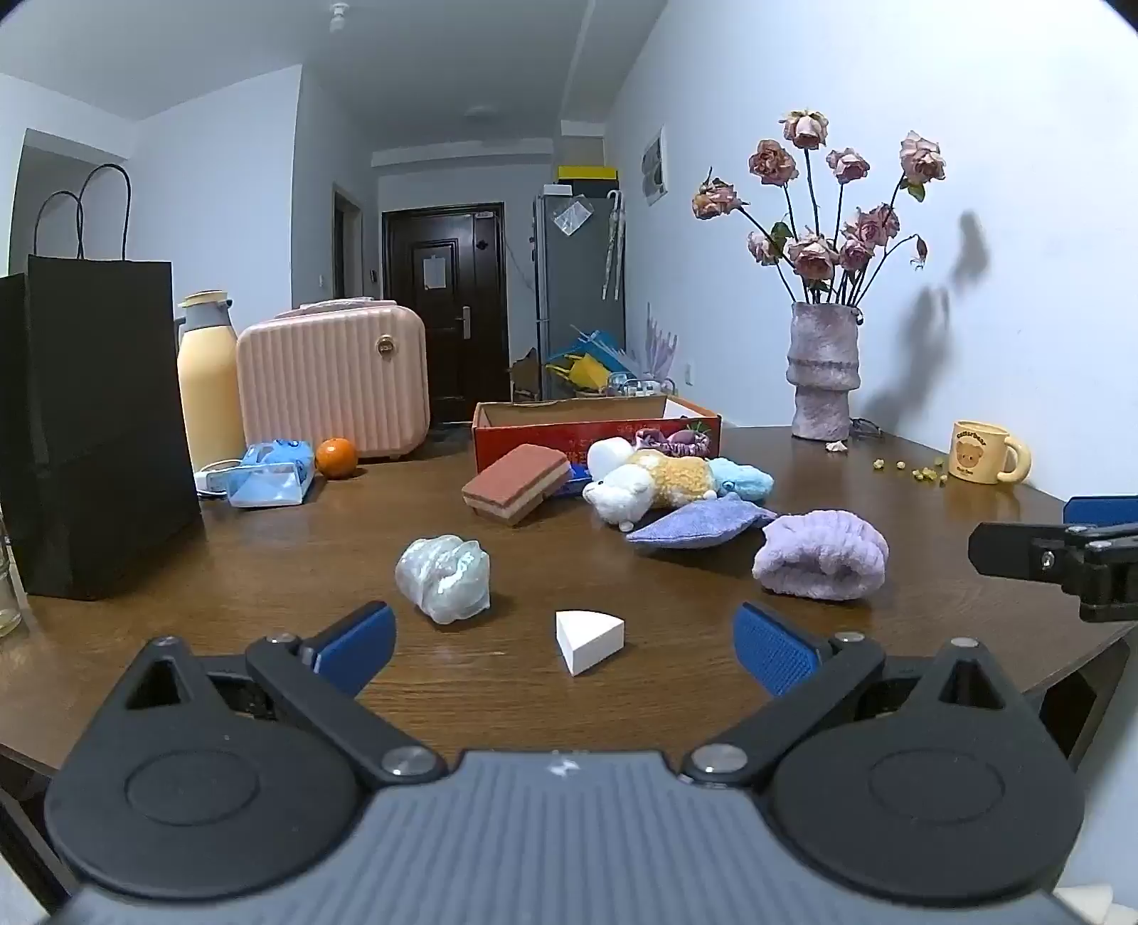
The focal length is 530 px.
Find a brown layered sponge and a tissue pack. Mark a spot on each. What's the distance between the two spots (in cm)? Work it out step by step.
Brown layered sponge: at (518, 482), depth ≈ 53.7 cm
Tissue pack: at (274, 474), depth ≈ 58.9 cm
Offset in the image plane ≈ 31.2 cm
Depth offset = 58.9 - 53.7 = 5.2 cm
Straight-line distance = √(offset in the image plane² + depth offset²) = √(31.2² + 5.2²) = 31.6 cm
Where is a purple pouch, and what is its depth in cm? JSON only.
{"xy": [701, 525], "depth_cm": 41.8}
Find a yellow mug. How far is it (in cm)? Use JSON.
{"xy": [986, 452], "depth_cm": 58.4}
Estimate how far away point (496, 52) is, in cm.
250.2
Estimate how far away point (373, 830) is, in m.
0.04
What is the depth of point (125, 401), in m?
0.42
